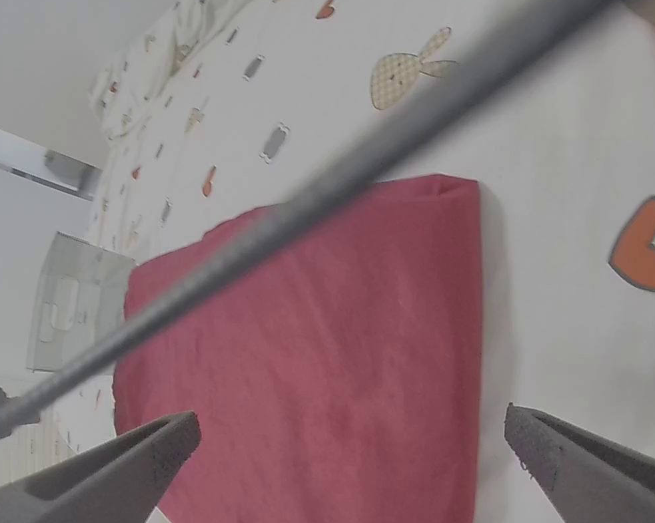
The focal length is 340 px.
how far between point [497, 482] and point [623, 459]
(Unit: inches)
4 inches
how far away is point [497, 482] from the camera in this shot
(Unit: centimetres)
13 centimetres
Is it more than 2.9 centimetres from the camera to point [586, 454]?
yes
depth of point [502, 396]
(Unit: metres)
0.14 metres
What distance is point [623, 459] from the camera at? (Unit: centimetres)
5 centimetres
